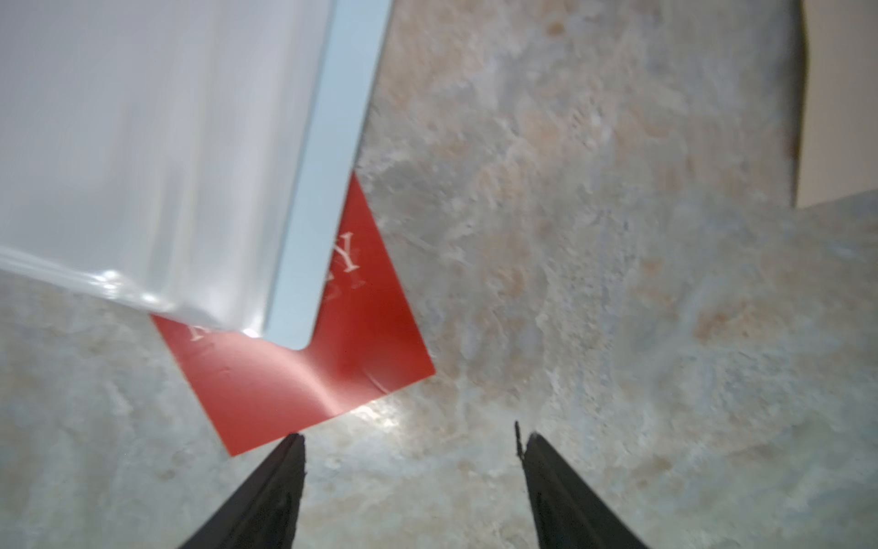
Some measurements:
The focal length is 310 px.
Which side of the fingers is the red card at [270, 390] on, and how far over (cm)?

left by 6 centimeters

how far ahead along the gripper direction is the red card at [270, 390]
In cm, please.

3 centimeters

